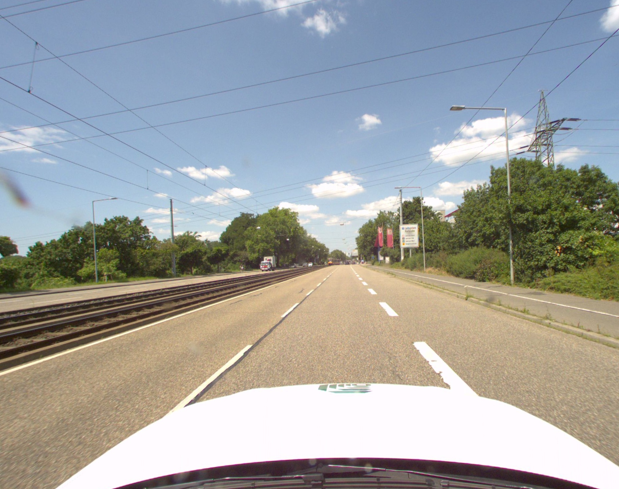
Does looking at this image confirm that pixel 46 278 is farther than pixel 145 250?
No

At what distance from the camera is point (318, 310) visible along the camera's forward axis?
9.78 m

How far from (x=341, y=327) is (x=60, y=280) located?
122 ft

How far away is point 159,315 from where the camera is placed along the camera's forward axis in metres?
9.30

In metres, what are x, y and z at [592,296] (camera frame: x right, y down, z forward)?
(8.76, 1.56, 9.11)

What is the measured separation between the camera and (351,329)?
6.87m

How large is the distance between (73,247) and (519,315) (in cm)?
4494

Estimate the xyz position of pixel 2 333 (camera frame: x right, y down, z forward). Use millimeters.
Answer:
(-6747, 1988, 7814)

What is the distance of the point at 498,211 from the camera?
14359 mm

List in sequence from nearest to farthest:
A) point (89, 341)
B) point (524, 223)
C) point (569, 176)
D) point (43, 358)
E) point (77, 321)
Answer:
point (43, 358), point (89, 341), point (77, 321), point (524, 223), point (569, 176)

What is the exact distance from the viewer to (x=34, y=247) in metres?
40.3

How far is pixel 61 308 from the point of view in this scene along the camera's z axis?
1316cm

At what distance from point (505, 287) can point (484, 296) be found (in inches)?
125

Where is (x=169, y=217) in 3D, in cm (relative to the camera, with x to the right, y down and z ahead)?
(-2020, -377, 5027)

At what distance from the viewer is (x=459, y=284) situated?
15.7 metres

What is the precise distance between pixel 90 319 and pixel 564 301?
14.0 m

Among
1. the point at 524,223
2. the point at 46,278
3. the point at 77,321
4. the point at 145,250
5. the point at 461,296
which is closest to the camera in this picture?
the point at 77,321

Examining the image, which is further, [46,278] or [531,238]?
[46,278]

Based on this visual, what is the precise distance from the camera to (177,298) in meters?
15.3

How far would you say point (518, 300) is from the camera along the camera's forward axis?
375 inches

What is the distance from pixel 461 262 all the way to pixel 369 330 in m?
16.6

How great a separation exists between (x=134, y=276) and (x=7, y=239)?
19528mm

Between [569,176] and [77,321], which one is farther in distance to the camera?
[569,176]
